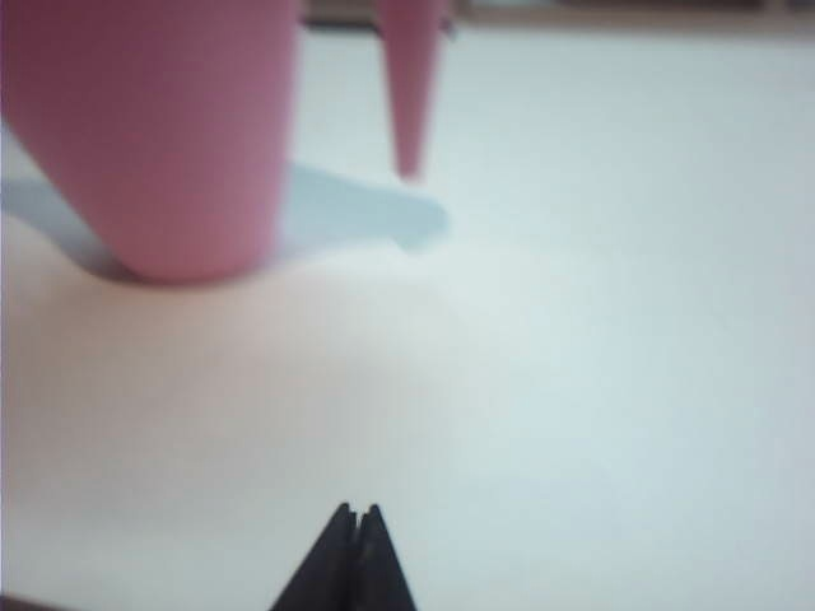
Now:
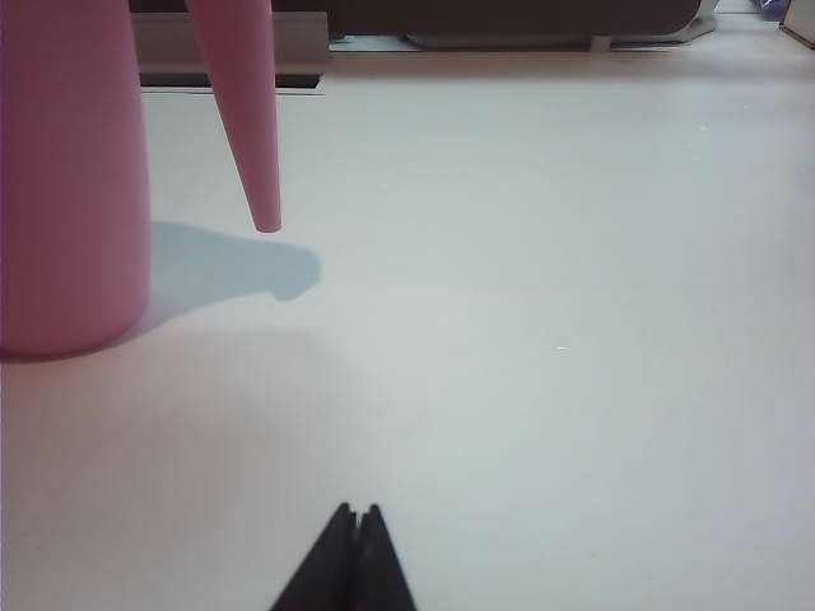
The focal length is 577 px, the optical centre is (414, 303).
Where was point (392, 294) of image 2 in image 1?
[525, 259]
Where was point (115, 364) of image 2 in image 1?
[234, 301]
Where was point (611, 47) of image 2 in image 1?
[789, 5]
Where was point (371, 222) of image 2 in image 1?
[503, 177]
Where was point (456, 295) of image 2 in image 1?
[599, 268]
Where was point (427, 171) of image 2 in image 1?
[567, 126]
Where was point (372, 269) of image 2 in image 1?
[503, 229]
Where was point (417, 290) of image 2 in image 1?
[553, 257]
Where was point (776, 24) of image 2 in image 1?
out of view
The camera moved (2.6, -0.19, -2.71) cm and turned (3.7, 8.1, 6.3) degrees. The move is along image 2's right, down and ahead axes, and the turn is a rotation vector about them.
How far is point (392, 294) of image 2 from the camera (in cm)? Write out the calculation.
Same point in image 1: (525, 259)
Lens distortion: small
Without the rotation = (525, 259) rotated by (-3.7, -8.1, -6.3) degrees = (439, 290)
Disparity in x = 439 - 392 = 47 px
Pixels from centre = 439 - 414 = 25 px
Depth = (focal length · move right - pixels from centre · move ahead) / disparity = (577 · 2.6 - 25 · (-2.71)) / 47 = (1500.2 - (-67.75)) / 47 = 1567.95 / 47 = 33.4 cm
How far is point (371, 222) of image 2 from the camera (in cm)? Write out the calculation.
Same point in image 1: (503, 177)
Lens distortion: small
Without the rotation = (503, 177) rotated by (-3.7, -8.1, -6.3) degrees = (408, 212)
Disparity in x = 408 - 371 = 37 px
Pixels from centre = 408 - 414 = -6 px
Depth = (focal length · move right - pixels from centre · move ahead) / disparity = (577 · 2.6 - (-6) · (-2.71)) / 37 = (1500.2 - 16.26) / 37 = 1483.94 / 37 = 40.1 cm
